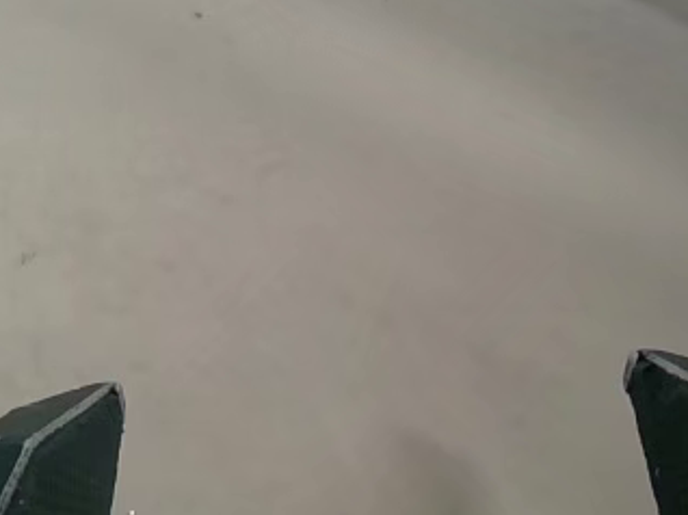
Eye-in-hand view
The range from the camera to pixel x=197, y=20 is 7.8 inches.
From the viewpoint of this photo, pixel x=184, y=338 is 5.2 inches away.
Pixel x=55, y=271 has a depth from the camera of 5.4 inches.
